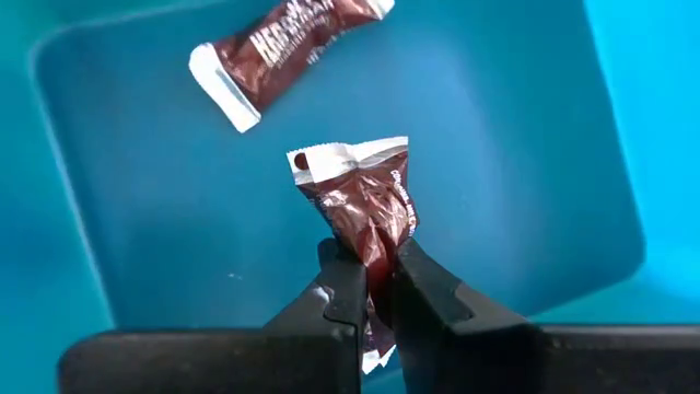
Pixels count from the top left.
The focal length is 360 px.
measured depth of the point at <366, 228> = 9 centimeters
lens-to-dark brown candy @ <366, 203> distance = 9 centimeters
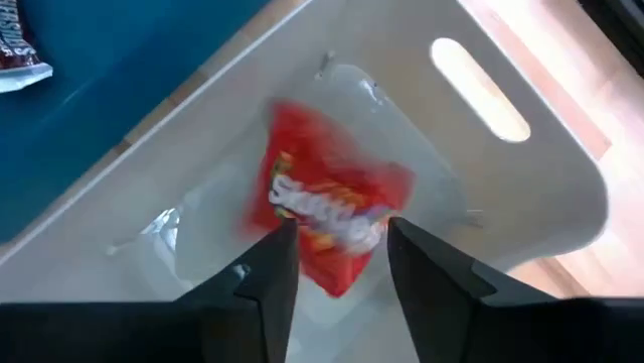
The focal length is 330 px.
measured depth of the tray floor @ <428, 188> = 19 centimeters
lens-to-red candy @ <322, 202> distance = 15 centimeters
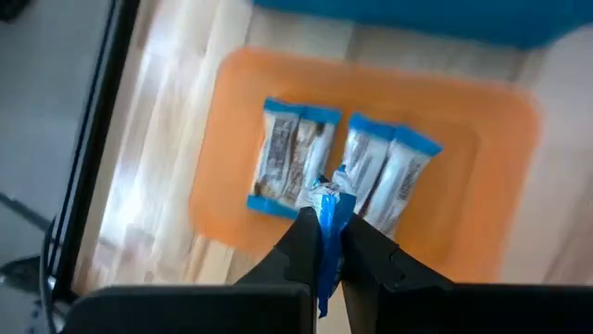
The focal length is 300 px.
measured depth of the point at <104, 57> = 30 centimeters
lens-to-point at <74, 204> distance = 31 centimeters
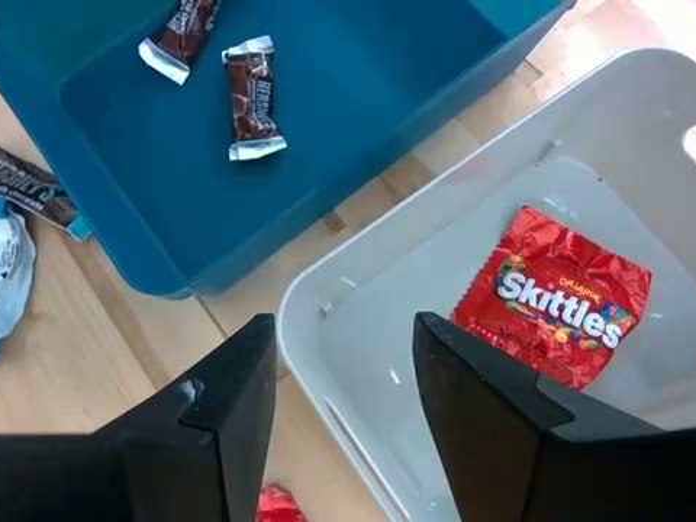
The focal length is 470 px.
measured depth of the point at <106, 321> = 24 centimeters
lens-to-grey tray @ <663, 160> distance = 22 centimeters
